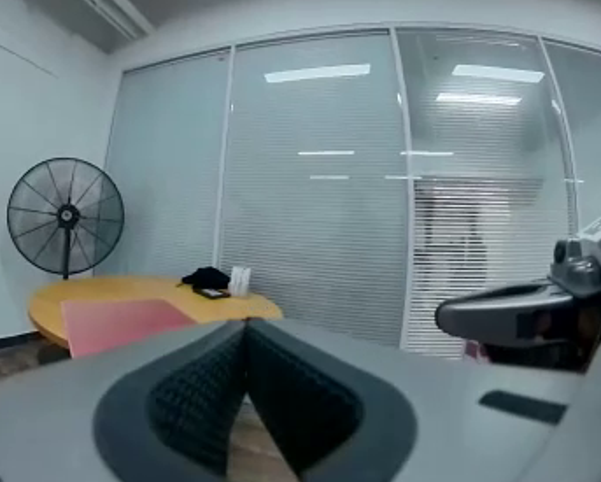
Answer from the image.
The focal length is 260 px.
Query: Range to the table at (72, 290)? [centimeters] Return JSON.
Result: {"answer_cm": 79.5}
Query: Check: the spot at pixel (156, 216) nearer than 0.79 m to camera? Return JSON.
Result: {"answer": false}
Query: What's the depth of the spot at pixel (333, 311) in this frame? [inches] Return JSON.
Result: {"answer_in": 56.3}
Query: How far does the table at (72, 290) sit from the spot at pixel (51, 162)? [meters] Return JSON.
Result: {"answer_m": 1.027}
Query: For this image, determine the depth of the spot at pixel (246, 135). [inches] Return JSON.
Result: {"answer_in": 57.9}
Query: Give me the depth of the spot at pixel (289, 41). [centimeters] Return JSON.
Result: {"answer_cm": 142.9}
